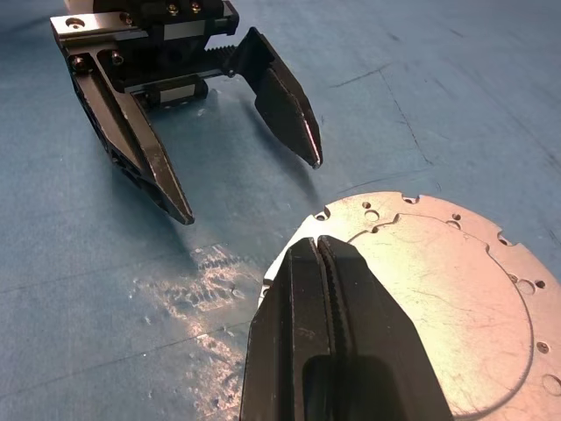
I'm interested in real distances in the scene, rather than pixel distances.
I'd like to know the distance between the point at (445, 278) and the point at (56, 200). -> 163mm
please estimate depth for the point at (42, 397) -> 116mm
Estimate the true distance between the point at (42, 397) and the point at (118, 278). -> 46mm
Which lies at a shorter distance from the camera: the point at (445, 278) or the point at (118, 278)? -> The point at (445, 278)
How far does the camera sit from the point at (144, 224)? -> 157mm
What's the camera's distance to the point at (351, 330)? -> 62mm
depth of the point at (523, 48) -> 290mm
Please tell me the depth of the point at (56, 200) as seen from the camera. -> 158mm
